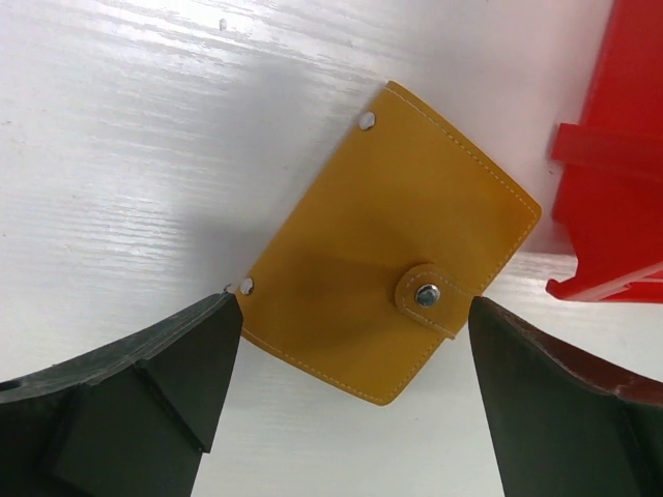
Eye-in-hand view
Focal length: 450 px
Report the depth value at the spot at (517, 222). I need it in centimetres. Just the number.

17

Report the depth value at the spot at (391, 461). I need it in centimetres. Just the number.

21

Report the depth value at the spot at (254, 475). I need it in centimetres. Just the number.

21

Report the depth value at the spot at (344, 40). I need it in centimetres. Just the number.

15

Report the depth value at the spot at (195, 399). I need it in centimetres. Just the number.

12

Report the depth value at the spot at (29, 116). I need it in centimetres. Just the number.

15

